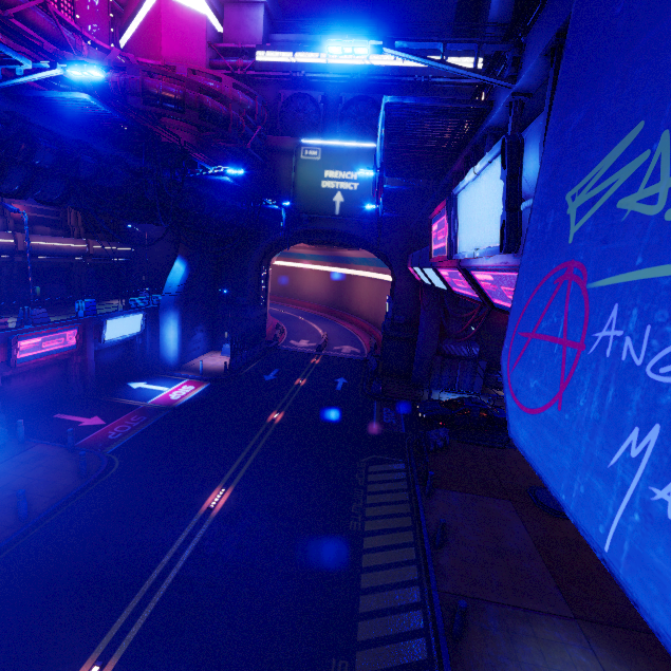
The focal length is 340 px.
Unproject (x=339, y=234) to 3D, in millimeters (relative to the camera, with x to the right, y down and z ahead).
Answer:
(374, -9341, 31110)

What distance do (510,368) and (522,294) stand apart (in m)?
0.91

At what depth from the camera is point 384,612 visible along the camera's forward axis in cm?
944

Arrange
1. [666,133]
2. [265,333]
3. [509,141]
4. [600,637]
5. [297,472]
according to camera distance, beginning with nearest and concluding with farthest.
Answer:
[666,133]
[509,141]
[600,637]
[297,472]
[265,333]

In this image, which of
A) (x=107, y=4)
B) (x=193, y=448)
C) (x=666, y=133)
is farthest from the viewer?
(x=107, y=4)

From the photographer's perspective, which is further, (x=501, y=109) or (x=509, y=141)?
(x=501, y=109)

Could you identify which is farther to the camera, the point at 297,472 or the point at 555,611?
the point at 297,472

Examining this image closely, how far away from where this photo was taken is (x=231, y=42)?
1123 inches

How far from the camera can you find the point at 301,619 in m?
9.02

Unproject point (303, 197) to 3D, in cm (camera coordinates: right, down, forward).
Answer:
(-262, -1139, 2779)

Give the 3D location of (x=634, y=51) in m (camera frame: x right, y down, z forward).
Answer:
(2.31, -2.20, 2.62)

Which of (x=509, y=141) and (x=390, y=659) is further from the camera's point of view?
(x=390, y=659)

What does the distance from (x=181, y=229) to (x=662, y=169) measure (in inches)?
839

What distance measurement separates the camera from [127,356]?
79.6 feet

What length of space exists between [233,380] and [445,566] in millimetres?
18652

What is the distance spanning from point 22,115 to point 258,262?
23.6m

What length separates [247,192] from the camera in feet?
57.7

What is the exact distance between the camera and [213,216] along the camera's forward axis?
21.5 metres

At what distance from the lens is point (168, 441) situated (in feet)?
54.5

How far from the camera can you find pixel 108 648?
7955 mm

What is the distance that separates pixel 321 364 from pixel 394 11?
35707mm

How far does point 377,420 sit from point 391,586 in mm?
11281

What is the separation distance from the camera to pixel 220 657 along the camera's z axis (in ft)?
26.2
